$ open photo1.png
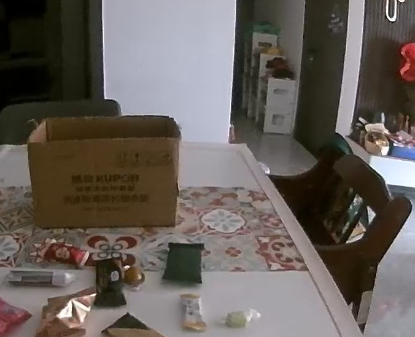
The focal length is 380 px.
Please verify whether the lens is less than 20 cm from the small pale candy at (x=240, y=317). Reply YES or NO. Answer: NO
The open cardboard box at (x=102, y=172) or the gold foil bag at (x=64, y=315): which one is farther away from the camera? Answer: The open cardboard box
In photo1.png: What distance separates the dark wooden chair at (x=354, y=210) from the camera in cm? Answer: 83.6 cm
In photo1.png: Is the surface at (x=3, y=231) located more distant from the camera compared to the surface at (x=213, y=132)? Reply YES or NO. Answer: NO
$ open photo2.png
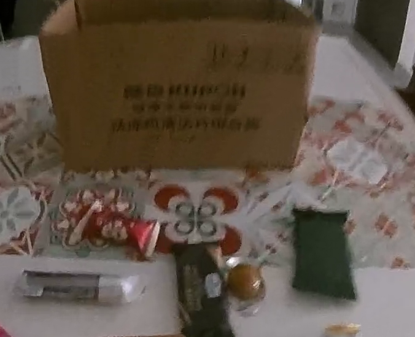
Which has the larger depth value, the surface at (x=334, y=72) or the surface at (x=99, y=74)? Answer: The surface at (x=334, y=72)
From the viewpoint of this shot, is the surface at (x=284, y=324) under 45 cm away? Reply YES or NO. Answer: YES
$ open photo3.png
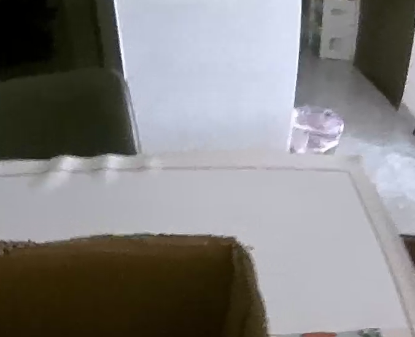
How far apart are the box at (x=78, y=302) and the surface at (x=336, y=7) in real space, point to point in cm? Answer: 340.1 cm
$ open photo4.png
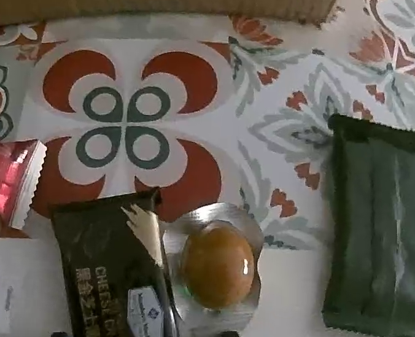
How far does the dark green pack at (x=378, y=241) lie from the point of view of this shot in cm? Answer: 13.1 cm
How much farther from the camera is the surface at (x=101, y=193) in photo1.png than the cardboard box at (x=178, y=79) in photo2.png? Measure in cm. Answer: 25.4 cm
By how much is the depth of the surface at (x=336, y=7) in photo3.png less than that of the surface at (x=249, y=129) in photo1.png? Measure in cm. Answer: 114.1 cm
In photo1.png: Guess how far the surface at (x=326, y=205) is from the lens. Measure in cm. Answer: 93.3 cm
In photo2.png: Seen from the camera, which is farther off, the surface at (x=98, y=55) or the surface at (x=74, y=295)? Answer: The surface at (x=98, y=55)
